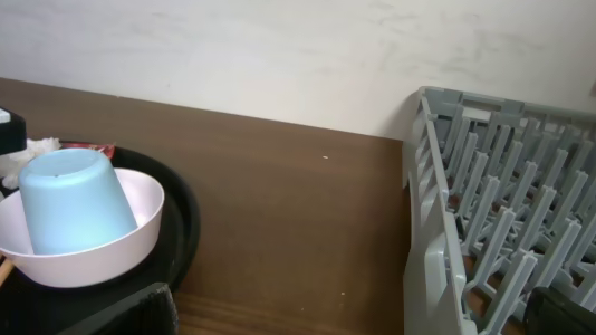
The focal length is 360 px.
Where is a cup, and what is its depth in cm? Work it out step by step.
Location: (76, 206)
Endpoints: (60, 149), (88, 248)
Apparent size = sqrt((88 - 60)^2 + (248 - 149)^2) = 103 px
True size ≈ 7.8 cm
Depth = focal length * true size / apparent size = 360 * 7.8 / 103 = 27.3 cm
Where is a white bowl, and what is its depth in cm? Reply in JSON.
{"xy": [82, 268], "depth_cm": 27.1}
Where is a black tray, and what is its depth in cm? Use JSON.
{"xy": [37, 310], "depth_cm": 26.5}
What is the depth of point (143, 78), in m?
0.612
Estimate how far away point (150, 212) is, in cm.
32.2
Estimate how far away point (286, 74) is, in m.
0.586
